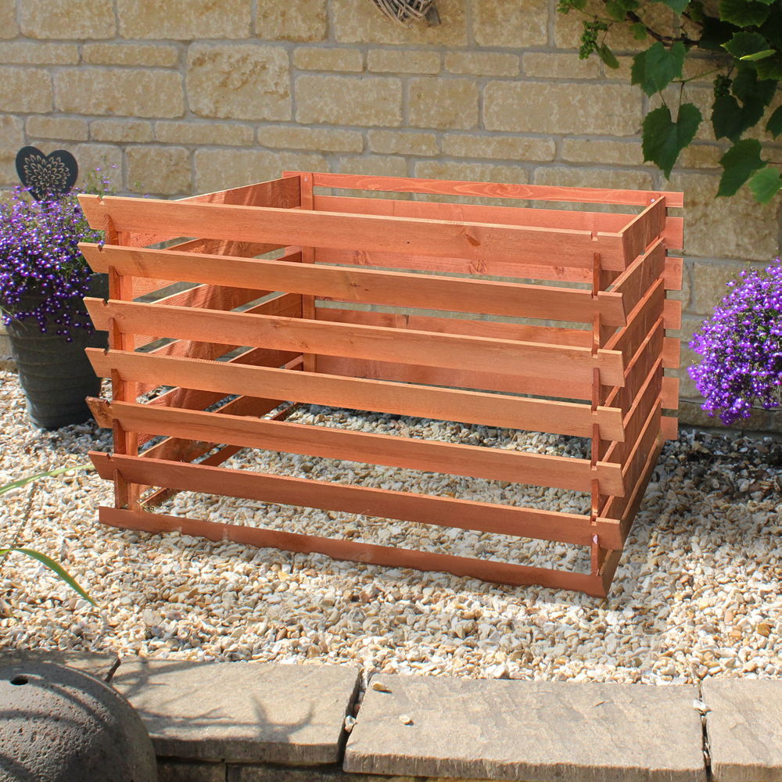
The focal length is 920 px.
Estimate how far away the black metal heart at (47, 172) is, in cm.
436.7
